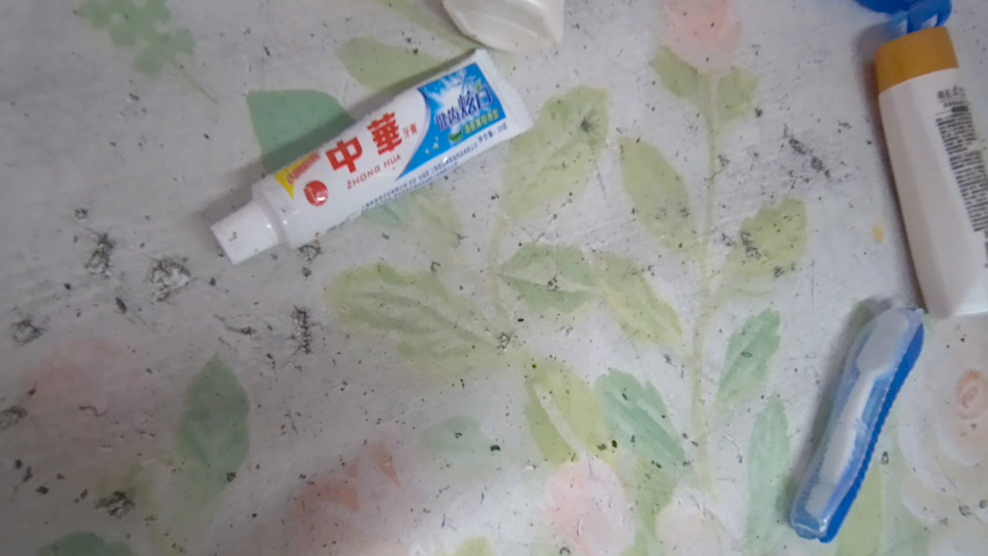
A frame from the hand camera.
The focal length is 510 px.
From where this photo was taken, how far away is the white bottle at pixel (954,231), in meters? Answer: 0.220 meters
What distance is the toothpaste tube at pixel (446,120) from the camera at, in meters? Answer: 0.156 meters
Before I go further, how long is the white bottle at pixel (954,231), in meters? Answer: 0.116 meters
